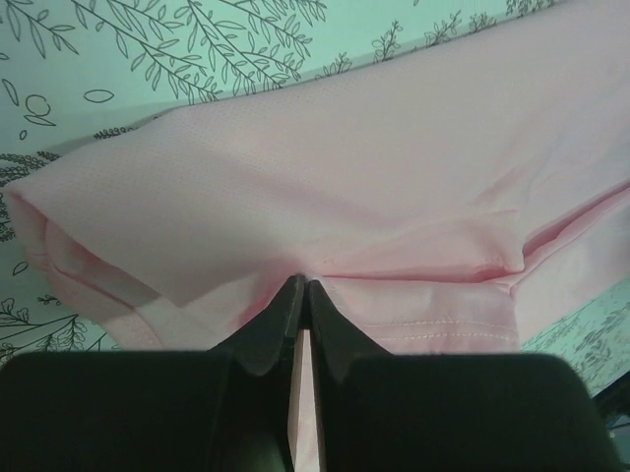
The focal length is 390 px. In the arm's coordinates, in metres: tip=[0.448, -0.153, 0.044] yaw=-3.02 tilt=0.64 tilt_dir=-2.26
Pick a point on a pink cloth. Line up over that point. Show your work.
Pink cloth: pixel (445, 182)
Spot straight below the gripper: (279, 260)
Offset right in the image ≈ 0.090 m
Offset up in the image ≈ 0.023 m
Image right, in the arm's axes = (cos(yaw), sin(yaw)) = (cos(-3.02), sin(-3.02)) = (-0.993, -0.121)
Image up, in the arm's axes = (-sin(yaw), cos(yaw)) = (0.121, -0.993)
Move = offset right * image right + offset up * image up = 0.090 * (-0.993, -0.121) + 0.023 * (0.121, -0.993) = (-0.087, -0.034) m
Target = tip + move = (0.448, -0.153) + (-0.087, -0.034) = (0.361, -0.187) m
Length of the move = sqrt((-0.087)^2 + (-0.034)^2) = 0.093 m
Lined up before the move (within 0.02 m)? 0.093 >= 0.02, so no
